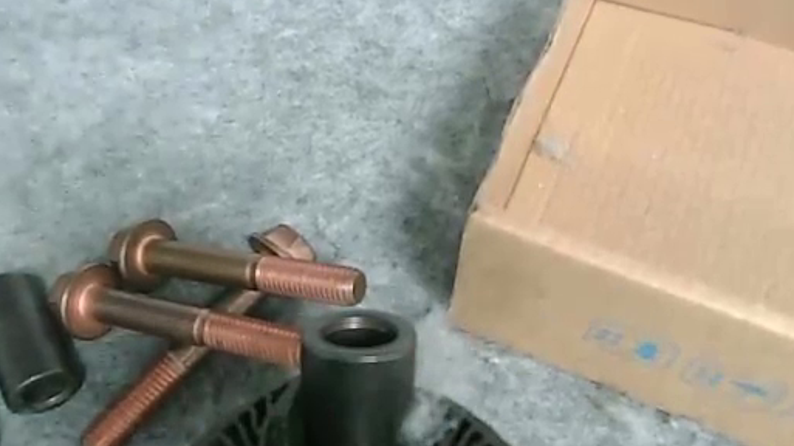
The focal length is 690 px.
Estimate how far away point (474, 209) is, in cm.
14.6
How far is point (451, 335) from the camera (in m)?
0.187
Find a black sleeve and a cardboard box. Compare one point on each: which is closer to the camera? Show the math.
Black sleeve: pixel (355, 418), depth ≈ 11.4 cm
Cardboard box: pixel (718, 161), depth ≈ 21.7 cm
Comparison: 11.4 < 21.7
Answer: black sleeve
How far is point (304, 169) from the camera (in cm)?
21.7
